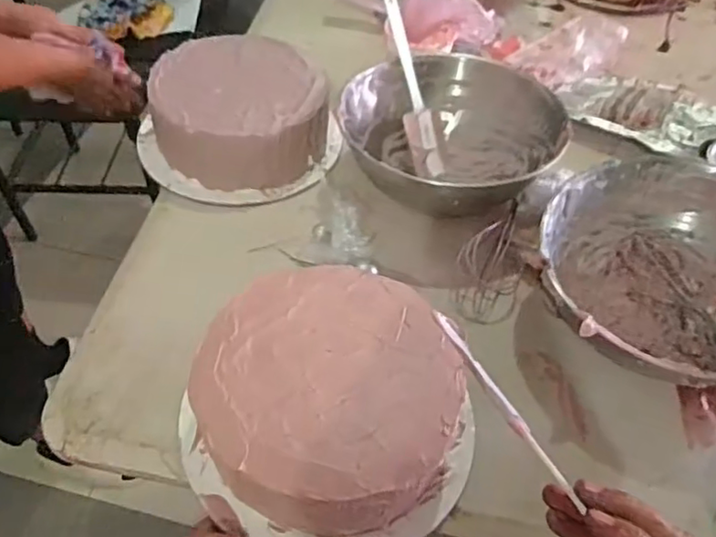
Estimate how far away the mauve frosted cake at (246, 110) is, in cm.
72.0
